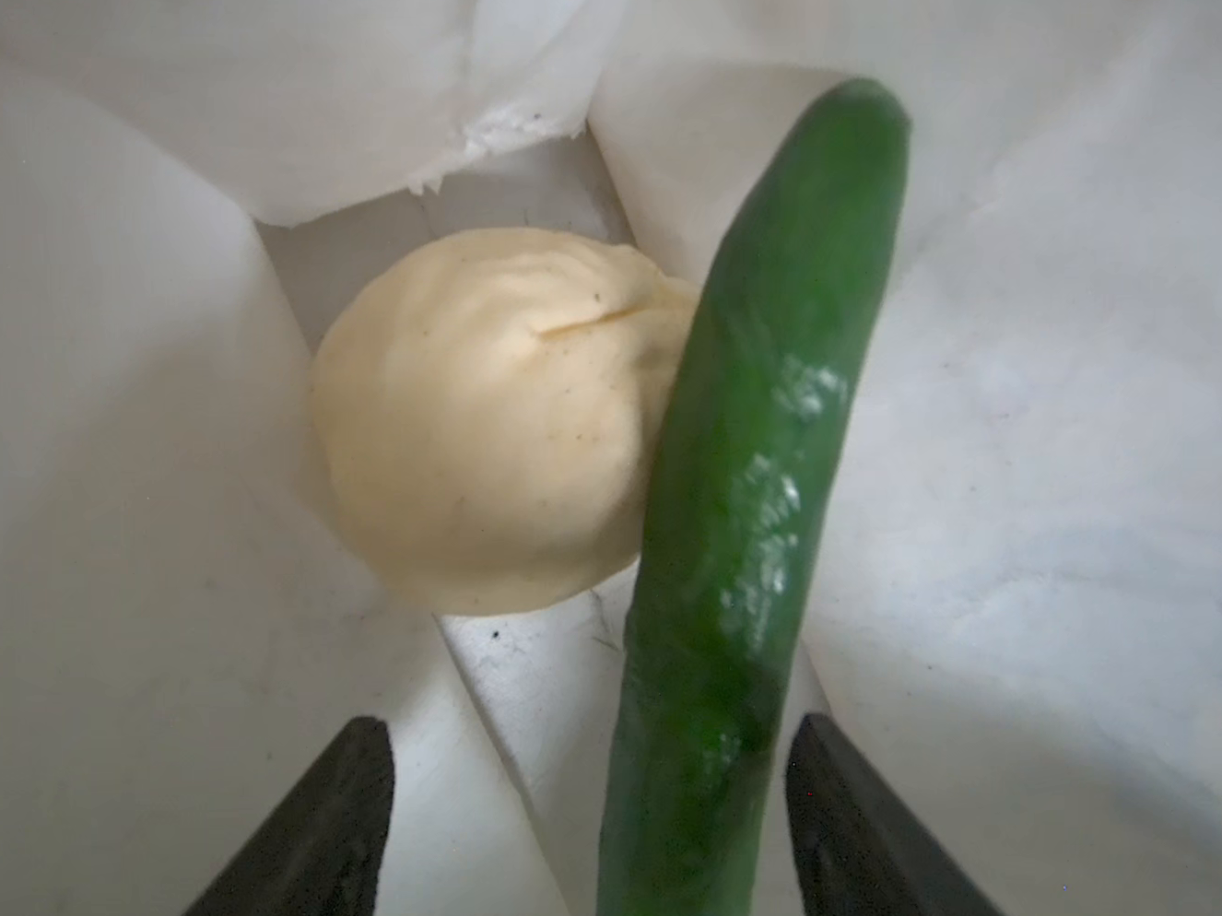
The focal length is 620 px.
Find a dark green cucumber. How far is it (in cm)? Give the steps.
Pixel: (798, 275)
Edge pixels: (648, 501), (819, 537)
Size in pixels = sqrt((819 - 648)^2 + (537 - 501)^2) = 175 px
True size: about 2.4 cm
Depth = focal length * true size / size in pixels = 620 * 2.4 / 175 = 8.5 cm
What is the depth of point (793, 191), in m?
0.08
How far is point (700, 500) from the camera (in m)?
0.09
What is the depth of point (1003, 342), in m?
0.10
